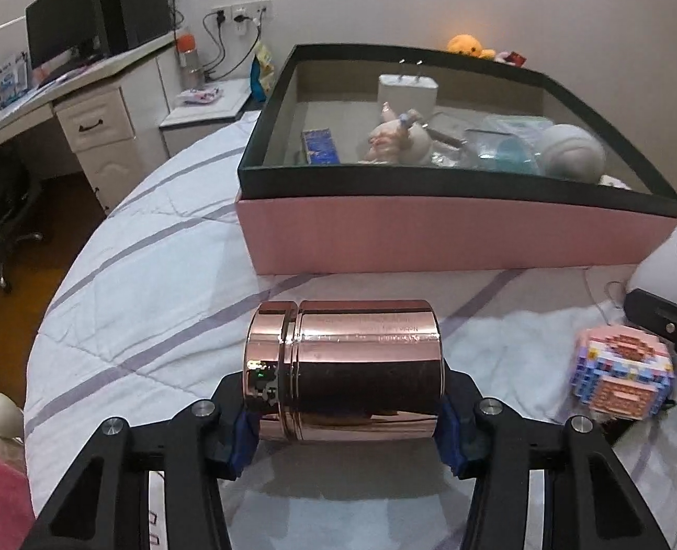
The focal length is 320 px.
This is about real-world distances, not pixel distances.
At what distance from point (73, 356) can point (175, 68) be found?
1225 mm

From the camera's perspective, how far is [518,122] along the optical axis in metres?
0.195

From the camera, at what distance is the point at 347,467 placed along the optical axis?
0.097 metres

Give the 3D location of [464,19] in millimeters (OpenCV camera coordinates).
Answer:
(491, -994, 892)

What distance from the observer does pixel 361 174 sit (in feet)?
0.369

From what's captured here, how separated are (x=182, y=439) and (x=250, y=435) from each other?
0.022 meters

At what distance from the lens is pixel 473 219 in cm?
12.7

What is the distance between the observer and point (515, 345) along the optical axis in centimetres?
12.6

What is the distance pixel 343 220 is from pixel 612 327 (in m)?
0.140

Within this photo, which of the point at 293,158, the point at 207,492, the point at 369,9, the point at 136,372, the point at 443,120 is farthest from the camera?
the point at 369,9

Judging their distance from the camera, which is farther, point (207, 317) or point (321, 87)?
point (321, 87)

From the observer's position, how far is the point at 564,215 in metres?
0.124

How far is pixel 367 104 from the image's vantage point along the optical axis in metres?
0.273

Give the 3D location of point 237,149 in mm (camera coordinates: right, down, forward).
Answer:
(-77, -95, 224)

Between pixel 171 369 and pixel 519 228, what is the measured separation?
164mm

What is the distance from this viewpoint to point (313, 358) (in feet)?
0.263

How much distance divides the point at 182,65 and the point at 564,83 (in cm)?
166.8

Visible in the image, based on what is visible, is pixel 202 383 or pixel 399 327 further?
pixel 202 383

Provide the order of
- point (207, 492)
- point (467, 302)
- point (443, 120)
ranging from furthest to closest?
point (443, 120), point (467, 302), point (207, 492)

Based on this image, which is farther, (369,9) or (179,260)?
(369,9)

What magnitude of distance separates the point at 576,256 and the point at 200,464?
19.5cm

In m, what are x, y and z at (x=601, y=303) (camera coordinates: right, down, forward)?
(0.149, 0.018, 0.137)

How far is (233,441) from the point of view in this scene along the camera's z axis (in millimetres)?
70
